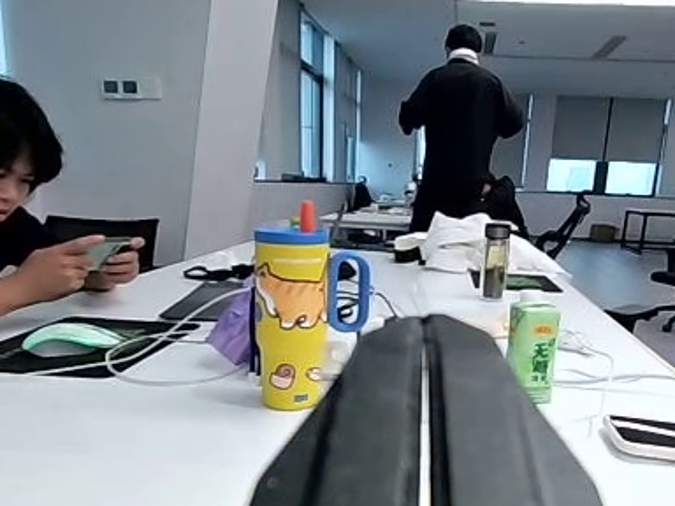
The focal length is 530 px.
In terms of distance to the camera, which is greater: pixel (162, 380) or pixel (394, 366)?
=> pixel (162, 380)
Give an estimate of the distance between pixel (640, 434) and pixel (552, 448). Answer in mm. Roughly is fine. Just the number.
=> 573
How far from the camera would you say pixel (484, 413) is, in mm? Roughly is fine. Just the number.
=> 64
